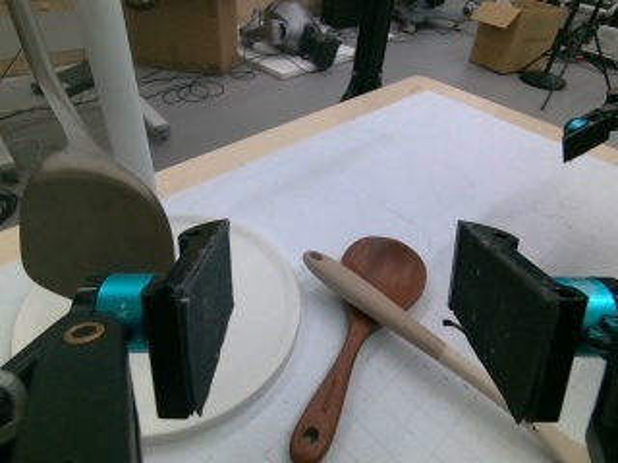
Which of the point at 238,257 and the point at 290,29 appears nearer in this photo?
the point at 238,257

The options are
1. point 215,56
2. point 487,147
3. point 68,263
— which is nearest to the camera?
point 68,263

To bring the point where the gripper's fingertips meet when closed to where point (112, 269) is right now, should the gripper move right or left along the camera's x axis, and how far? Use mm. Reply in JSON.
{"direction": "left", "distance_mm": 105}

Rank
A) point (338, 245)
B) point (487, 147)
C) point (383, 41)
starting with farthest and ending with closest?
1. point (383, 41)
2. point (487, 147)
3. point (338, 245)

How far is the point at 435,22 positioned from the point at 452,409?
156.06 inches

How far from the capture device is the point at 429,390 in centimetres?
29.7

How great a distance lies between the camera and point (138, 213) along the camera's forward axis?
186 millimetres

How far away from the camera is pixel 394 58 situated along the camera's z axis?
112.05 inches

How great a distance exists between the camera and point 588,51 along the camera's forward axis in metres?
3.087

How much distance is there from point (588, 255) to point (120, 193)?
0.439 m

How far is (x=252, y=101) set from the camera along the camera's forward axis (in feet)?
6.949

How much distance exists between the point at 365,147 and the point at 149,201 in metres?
0.405

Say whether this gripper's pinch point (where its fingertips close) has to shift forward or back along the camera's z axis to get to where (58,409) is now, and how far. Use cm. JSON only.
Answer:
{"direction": "back", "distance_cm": 6.4}

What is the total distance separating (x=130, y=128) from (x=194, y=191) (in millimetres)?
237

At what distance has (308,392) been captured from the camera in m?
0.287

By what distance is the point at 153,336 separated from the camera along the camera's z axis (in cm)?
7.1

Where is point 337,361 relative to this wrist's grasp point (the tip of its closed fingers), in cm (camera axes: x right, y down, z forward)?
(1.2, 8.4, 17.9)

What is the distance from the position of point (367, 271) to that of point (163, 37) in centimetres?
230.7

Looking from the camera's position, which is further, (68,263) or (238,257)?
(238,257)

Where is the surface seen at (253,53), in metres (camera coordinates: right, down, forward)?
(-0.336, -1.086, 2.531)

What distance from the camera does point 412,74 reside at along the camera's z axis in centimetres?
266.2

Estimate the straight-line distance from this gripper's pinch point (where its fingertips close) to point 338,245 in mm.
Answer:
289

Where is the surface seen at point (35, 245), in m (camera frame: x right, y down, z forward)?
(-0.133, 0.007, 0.200)

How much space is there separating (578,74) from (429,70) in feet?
3.607

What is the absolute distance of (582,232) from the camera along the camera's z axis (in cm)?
45.3

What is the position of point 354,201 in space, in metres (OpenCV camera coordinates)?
(0.049, -0.033, 0.457)
